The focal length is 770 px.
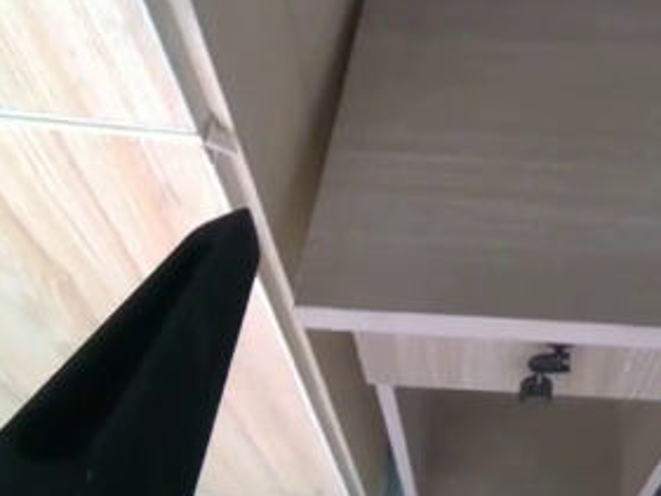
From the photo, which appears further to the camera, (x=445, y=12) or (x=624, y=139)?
(x=445, y=12)

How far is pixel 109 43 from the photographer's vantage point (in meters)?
0.389

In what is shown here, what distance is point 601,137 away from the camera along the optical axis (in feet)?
1.760

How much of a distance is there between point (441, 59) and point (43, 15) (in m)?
0.303

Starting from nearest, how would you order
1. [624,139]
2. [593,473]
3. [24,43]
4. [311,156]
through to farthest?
[24,43] → [624,139] → [311,156] → [593,473]

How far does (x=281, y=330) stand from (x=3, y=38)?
0.906 feet

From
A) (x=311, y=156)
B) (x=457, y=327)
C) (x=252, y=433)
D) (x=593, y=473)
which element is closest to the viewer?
(x=457, y=327)

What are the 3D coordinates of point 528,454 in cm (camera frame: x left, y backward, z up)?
(-25.2, -99.2, -27.0)

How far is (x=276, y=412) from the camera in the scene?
746 millimetres

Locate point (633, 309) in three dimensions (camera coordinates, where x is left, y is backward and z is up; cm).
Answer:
(-18.1, -45.3, -3.7)

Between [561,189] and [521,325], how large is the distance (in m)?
0.107

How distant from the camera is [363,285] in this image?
492 millimetres

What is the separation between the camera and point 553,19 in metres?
0.613

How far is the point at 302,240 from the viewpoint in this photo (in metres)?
0.587

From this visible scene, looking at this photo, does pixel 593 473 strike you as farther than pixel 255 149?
Yes

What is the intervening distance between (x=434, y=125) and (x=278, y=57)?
0.402 ft

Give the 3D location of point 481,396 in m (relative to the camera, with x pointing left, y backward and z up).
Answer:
(-0.199, -1.040, -0.201)

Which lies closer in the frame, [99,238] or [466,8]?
[99,238]

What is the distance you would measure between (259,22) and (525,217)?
0.202m

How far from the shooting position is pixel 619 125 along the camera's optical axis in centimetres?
54.0

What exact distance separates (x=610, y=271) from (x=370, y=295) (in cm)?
15.0

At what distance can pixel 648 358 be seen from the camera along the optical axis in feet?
1.660

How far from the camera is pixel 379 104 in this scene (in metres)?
0.580
